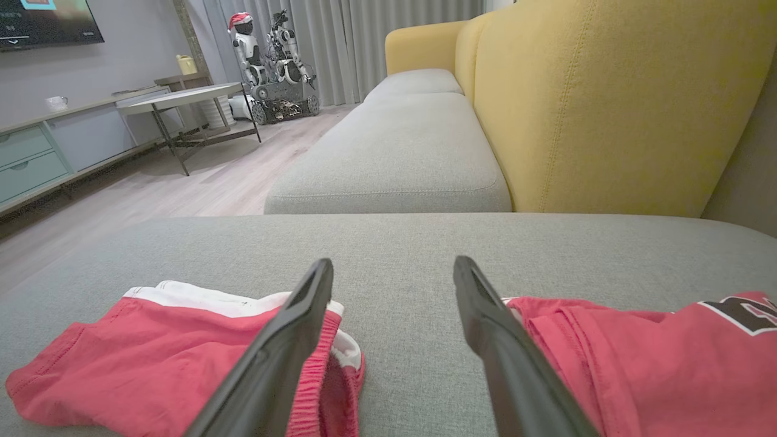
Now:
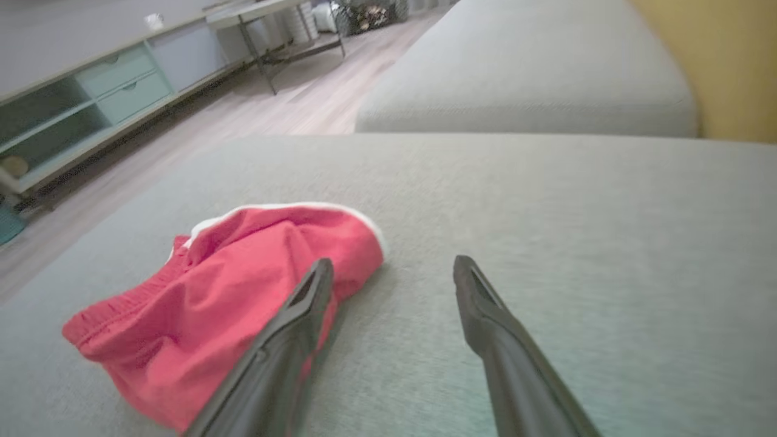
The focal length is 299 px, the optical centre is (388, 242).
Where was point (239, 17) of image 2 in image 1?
[153, 105]
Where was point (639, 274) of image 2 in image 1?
[428, 295]
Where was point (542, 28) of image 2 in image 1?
[408, 136]
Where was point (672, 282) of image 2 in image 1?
[444, 297]
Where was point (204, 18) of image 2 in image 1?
[113, 103]
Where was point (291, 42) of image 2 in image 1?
[206, 127]
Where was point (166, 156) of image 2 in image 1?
[55, 238]
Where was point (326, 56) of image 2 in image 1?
[242, 141]
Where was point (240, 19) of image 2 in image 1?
[153, 107]
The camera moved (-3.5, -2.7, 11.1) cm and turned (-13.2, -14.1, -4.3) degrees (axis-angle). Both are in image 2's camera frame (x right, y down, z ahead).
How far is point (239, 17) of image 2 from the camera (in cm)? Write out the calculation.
Match in image 1: (153, 105)
Lens distortion: small
With the camera's turn undone = (153, 105) rotated by (13.2, 14.1, 4.3) degrees = (244, 24)
Parallax in y = 24 - 17 = 7 px, too small to triangulate
Depth by eye ~ 162.6 cm
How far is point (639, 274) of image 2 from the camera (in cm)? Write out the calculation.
Match in image 1: (428, 295)
Lens distortion: small
With the camera's turn undone = (428, 295) rotated by (13.2, 14.1, 4.3) degrees = (504, 232)
Parallax in x = 504 - 639 = -135 px
Pixels from centre = 504 - 388 = 116 px
Depth = (focal length * move right - pixels from centre * move ahead) / parallax = (299 * (-3.5) - 116 * 11.1) / (-135) = (-1046.5 - 1287.6) / (-135) = -2334.1 / (-135) = 17.3 cm
